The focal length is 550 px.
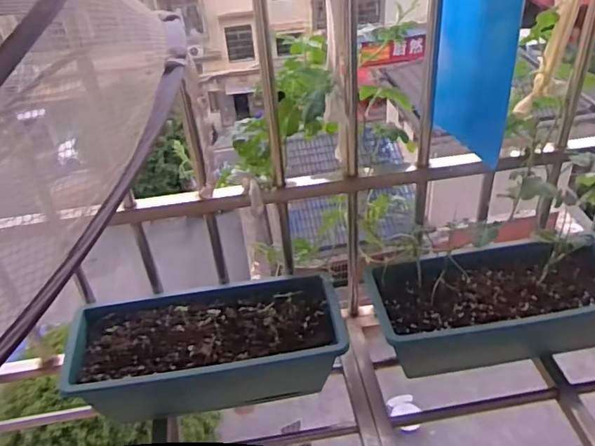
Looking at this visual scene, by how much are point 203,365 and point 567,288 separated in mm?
637

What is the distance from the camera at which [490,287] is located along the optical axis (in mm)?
958

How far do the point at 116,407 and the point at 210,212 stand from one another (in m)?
0.351

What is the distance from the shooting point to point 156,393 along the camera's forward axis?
2.908ft

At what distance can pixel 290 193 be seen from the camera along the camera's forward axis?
0.858 metres

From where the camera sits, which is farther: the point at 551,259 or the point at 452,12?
the point at 551,259

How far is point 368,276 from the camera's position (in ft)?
3.182

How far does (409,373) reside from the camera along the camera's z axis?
92.9 cm

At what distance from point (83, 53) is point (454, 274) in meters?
0.696

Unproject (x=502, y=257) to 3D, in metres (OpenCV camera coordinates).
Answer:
(0.379, 0.063, 1.007)

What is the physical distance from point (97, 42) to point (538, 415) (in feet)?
3.890

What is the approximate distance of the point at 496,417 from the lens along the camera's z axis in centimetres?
127.7

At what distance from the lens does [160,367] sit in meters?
0.857

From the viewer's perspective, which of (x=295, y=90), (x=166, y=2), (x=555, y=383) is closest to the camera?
(x=166, y=2)

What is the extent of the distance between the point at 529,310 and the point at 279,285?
42.4 centimetres

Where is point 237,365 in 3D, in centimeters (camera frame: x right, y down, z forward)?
(-9.3, 22.2, 84.7)

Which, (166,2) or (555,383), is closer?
(166,2)

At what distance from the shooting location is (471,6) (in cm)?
72.2

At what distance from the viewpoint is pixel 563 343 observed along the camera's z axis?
0.936 m

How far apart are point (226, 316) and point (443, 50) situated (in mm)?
538

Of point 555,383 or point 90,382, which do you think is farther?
point 555,383

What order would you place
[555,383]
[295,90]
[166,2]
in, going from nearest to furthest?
[166,2], [295,90], [555,383]

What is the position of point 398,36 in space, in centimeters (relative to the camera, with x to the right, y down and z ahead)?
(15.2, -28.1, 82.1)
